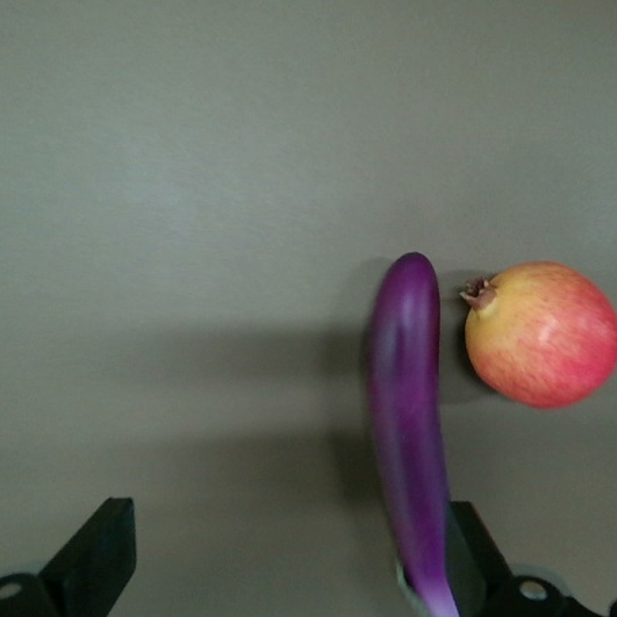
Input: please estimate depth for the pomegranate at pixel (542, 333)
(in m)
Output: That's 0.258 m.
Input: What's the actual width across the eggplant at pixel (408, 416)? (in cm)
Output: Roughly 3.9 cm.
